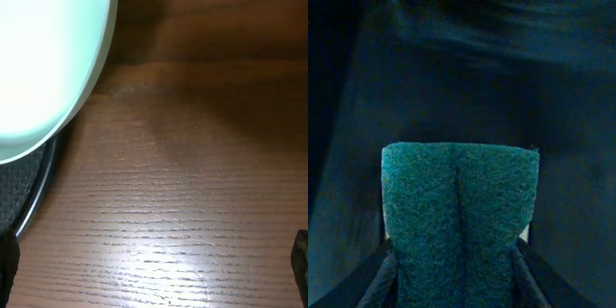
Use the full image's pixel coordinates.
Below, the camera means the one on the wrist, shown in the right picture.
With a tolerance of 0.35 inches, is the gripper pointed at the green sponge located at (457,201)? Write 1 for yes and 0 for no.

0

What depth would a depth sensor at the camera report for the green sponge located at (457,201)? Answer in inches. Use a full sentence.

By my estimate, the green sponge located at (457,201) is 3.5 inches from the camera.

